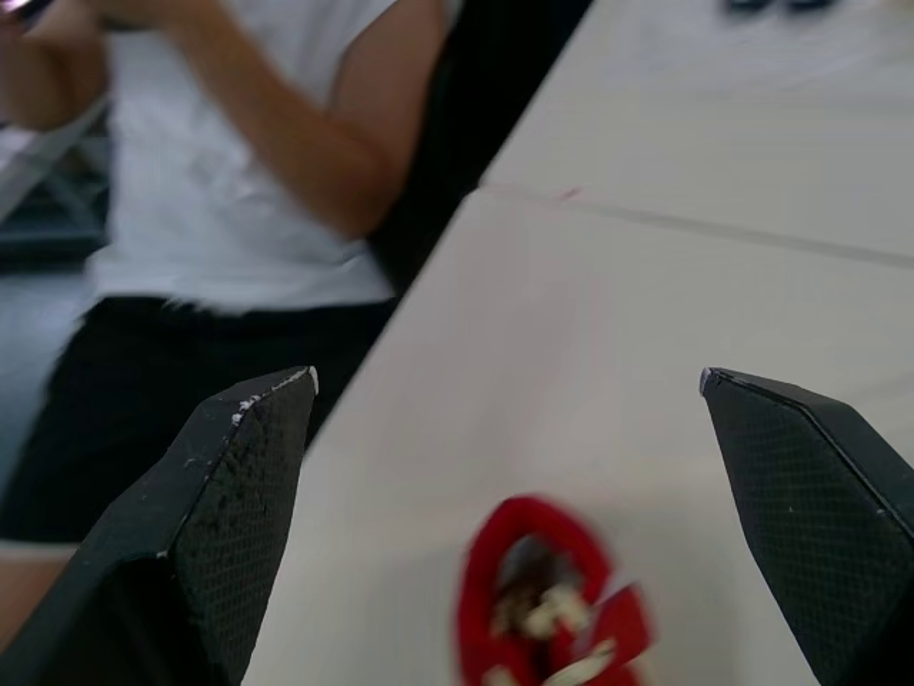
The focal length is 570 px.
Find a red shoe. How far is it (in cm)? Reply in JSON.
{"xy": [557, 620], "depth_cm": 18.7}
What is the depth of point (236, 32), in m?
0.456
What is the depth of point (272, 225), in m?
0.587
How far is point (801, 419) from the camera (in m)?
0.073
